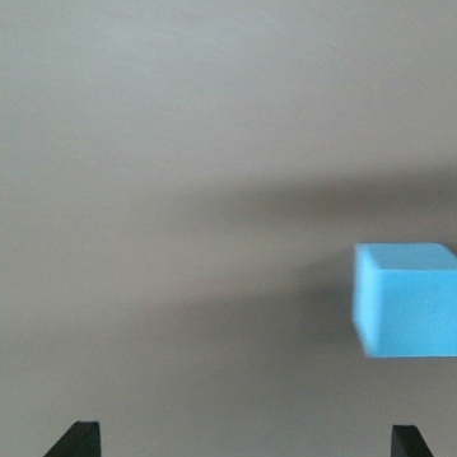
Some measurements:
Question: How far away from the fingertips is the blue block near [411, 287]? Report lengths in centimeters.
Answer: 13.7 centimeters

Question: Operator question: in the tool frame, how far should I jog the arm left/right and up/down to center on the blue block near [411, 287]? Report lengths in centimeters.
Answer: right: 8.2 centimeters; up: 3.2 centimeters

